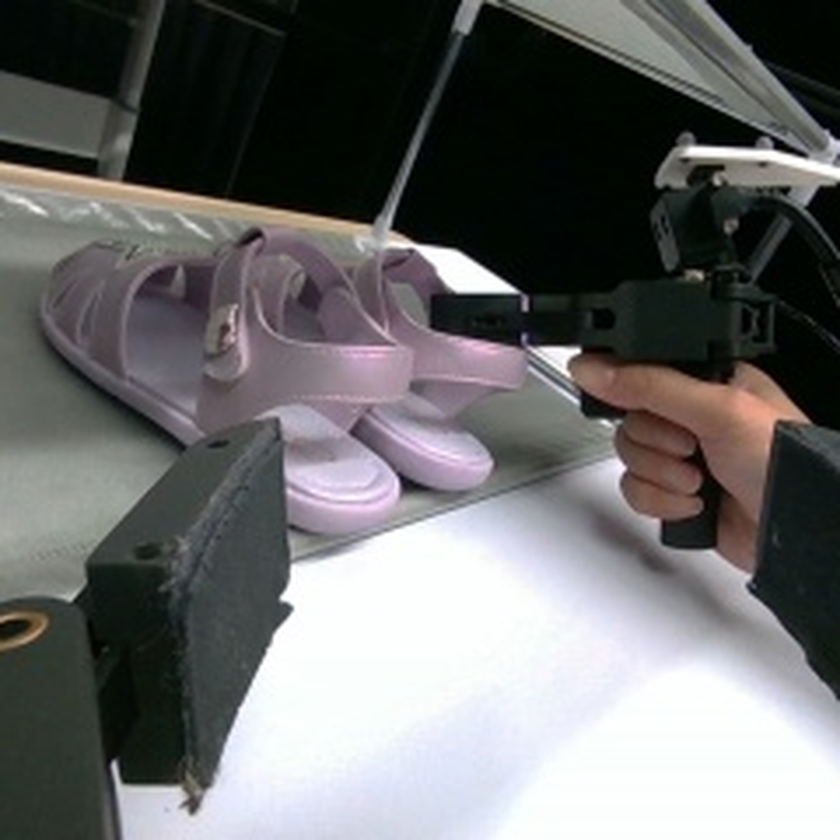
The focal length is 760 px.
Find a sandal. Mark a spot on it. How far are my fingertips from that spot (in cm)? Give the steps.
Where the fingertips would meet: at (523, 471), depth ≈ 11.4 cm
Sandal: at (183, 327), depth ≈ 31.5 cm
Forward = object depth - fingertip depth = 31.5 - 11.4 = 20.1 cm
Right of the fingertips ≈ -12.4 cm
Down from the fingertips ≈ -4.6 cm
Distance = √(forward² + right² + down²) = √(20.1² + (-12.4)² + (-4.6)²) = 24.1 cm
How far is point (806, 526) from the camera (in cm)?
9.1
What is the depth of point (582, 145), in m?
1.412
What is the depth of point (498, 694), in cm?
23.4
